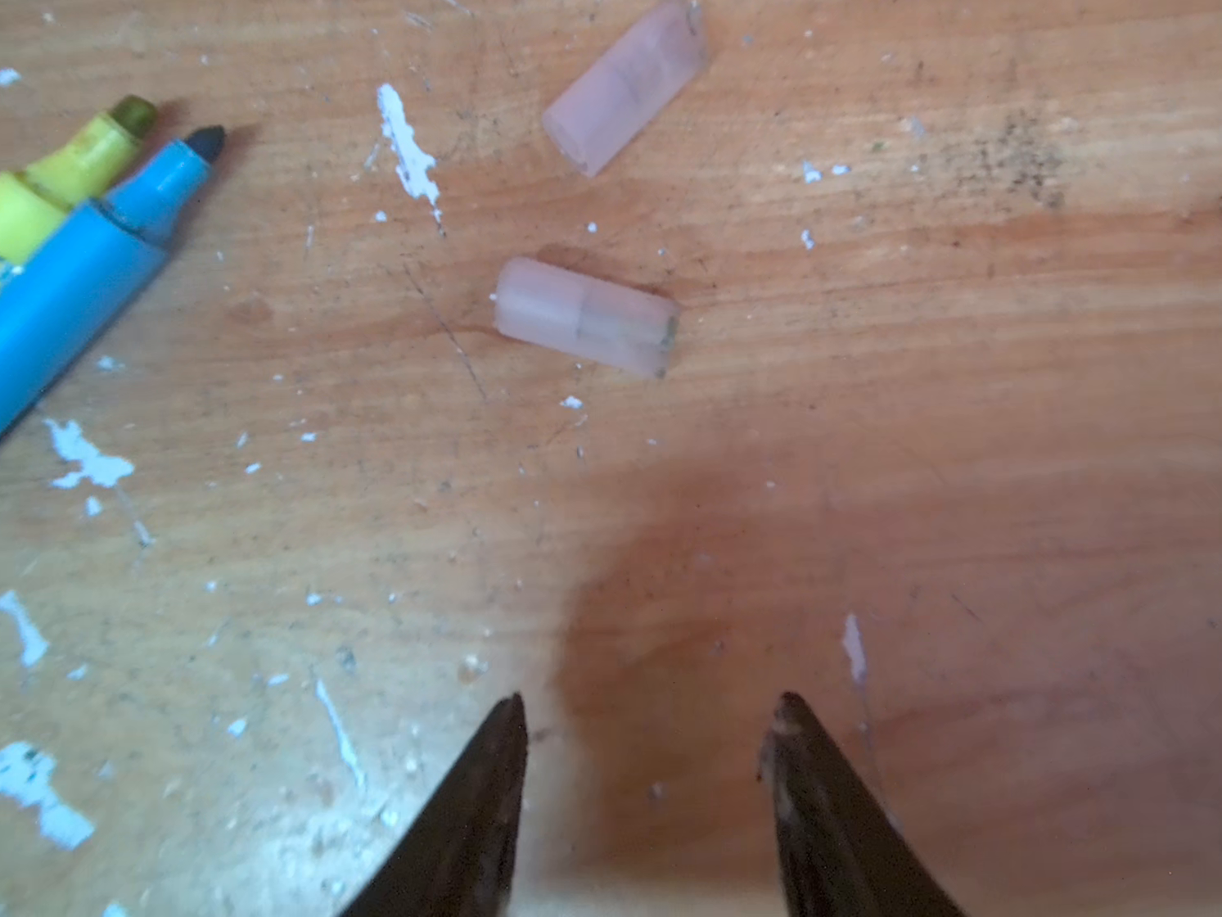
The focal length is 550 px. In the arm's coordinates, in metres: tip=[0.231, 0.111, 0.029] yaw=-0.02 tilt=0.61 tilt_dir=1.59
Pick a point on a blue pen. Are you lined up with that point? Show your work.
Blue pen: pixel (104, 253)
Going straight down, the gripper lands at: (647, 689)
Offset right in the picture ≈ -0.106 m
Offset up in the picture ≈ 0.080 m
Picture right, in the arm's axes = (cos(yaw), sin(yaw)) = (cos(-0.02), sin(-0.02)) = (1.000, -0.020)
Picture up, in the arm's axes = (-sin(yaw), cos(yaw)) = (0.020, 1.000)
Move = offset right · picture right + offset up · picture up = -0.106 · (1.000, -0.020) + 0.080 · (0.020, 1.000) = (-0.104, 0.082) m
New position = tip + move = (0.231, 0.111) + (-0.104, 0.082) = (0.127, 0.193) m
Length of the move = √((-0.104)² + 0.082²) = 0.132 m
Lined up (within 0.02 m)? 0.132 ≥ 0.02, so no
